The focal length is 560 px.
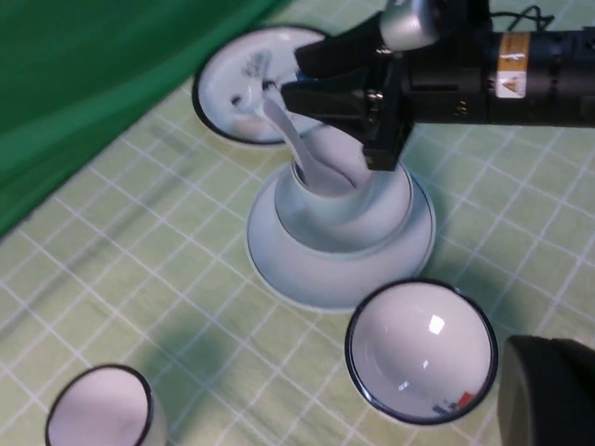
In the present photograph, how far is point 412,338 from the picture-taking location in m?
0.45

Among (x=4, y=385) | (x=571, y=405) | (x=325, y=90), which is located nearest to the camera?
(x=571, y=405)

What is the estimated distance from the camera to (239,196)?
579 millimetres

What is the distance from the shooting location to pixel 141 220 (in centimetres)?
57.9

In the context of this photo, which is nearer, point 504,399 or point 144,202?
point 504,399

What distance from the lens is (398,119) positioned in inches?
13.83

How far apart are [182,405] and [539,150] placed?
0.42 meters

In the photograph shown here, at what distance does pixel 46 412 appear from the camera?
48.3 cm

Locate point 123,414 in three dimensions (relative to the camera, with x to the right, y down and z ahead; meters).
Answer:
(-0.131, 0.144, 0.431)

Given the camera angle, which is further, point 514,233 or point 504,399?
point 514,233

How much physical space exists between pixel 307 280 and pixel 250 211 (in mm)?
90

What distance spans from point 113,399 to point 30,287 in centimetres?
18.8

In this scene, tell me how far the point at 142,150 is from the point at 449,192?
336 mm

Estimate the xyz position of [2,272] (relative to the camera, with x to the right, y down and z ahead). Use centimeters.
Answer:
(-28.6, 4.8, 56.8)

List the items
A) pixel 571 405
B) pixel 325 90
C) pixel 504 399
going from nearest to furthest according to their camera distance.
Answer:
pixel 571 405 → pixel 504 399 → pixel 325 90

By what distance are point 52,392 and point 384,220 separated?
12.74 inches

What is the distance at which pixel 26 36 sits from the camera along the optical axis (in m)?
0.54

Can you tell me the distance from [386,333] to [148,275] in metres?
0.24

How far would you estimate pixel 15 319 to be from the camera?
53.8 cm

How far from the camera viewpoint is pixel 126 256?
558 mm

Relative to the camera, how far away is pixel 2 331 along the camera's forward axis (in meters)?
0.53

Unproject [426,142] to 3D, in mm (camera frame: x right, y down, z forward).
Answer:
(135, -85, 583)

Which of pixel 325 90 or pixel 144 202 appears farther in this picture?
pixel 144 202
